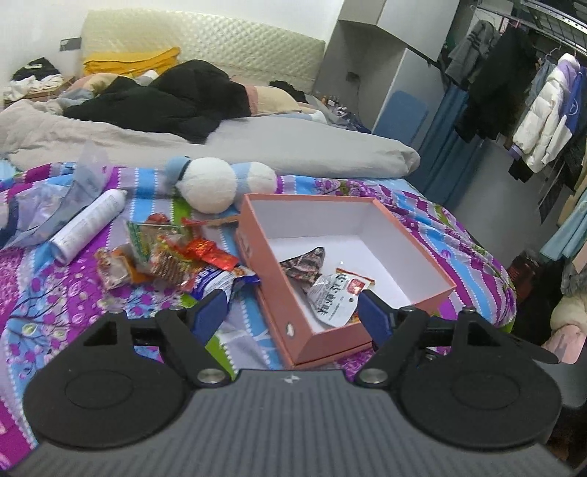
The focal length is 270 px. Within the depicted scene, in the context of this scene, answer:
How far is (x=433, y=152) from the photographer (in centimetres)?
238.2

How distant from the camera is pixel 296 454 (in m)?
0.04

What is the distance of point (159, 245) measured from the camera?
1.457 feet

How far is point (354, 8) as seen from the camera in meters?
1.53

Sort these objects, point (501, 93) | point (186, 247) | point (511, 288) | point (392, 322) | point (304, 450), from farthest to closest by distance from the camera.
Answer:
point (501, 93)
point (511, 288)
point (186, 247)
point (392, 322)
point (304, 450)

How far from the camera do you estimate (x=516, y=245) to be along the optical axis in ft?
5.82

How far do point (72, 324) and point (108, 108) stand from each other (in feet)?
2.13

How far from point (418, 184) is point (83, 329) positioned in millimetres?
2854

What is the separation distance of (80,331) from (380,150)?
119.9 centimetres

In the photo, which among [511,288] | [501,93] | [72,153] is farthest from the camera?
[501,93]

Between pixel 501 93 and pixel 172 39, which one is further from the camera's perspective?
pixel 172 39

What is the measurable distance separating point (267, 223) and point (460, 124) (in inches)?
59.65

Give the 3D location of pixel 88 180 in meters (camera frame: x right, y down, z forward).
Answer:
(-0.404, -0.100, 0.424)

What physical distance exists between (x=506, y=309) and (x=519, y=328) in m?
0.95

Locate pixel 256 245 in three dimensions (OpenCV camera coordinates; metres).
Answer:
(-0.061, 0.024, 0.457)

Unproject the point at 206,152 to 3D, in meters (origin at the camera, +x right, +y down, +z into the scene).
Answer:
(-0.242, -0.220, 0.719)

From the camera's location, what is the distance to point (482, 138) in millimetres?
1473

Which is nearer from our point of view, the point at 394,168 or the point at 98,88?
the point at 98,88

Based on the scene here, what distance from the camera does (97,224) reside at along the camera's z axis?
0.44 metres

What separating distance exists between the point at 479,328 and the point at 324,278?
416mm

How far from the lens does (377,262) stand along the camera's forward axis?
2.140 feet

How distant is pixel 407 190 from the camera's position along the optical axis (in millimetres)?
1121

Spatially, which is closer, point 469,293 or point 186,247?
point 186,247
